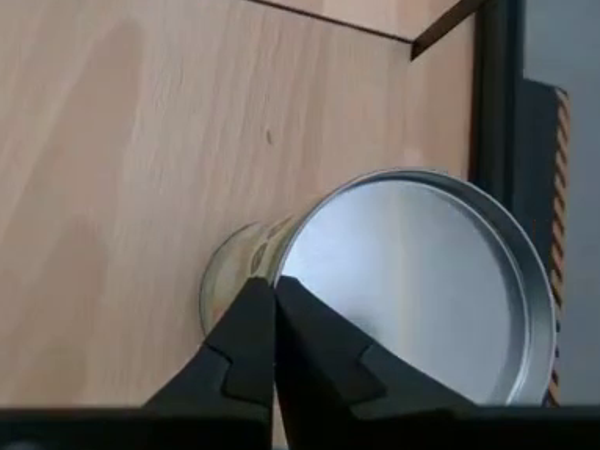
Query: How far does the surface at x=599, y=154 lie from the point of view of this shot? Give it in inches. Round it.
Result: 59 in
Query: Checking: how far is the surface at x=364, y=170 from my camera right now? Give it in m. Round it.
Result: 0.24 m
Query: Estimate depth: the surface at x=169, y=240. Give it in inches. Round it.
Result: 8 in
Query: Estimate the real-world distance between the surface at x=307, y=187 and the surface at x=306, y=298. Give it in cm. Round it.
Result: 13 cm
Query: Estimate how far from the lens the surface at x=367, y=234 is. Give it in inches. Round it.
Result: 5 in
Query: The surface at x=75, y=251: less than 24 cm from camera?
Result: yes
